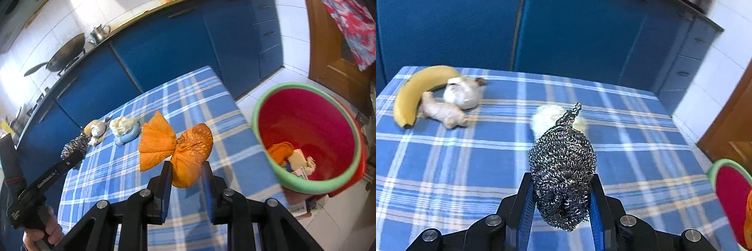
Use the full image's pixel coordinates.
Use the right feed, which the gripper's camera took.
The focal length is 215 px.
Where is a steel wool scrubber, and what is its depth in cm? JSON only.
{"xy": [563, 175], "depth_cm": 10.5}
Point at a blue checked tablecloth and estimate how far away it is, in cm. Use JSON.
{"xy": [429, 182], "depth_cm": 19.2}
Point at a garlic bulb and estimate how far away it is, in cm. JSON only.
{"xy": [462, 94], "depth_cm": 26.8}
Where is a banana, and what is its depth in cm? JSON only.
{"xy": [419, 91], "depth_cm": 25.7}
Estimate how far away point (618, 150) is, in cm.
29.7
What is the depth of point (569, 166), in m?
0.11
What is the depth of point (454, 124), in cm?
25.0
